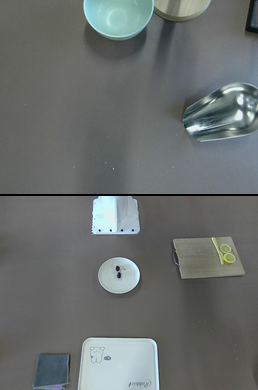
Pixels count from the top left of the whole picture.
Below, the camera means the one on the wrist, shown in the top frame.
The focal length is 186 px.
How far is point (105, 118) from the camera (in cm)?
38.4
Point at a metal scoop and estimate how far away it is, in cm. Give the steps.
Location: (221, 113)
Edge pixels: (217, 89), (225, 138)
Size in the image = √((225 − 217)² + (138 − 89)²) = 50 px
Real size ≈ 9.4 cm
Distance = focal length × real size ÷ size in the image = 186 × 9.4 ÷ 50 = 35.0 cm
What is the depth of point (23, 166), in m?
0.375
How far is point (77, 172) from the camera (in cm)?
37.1
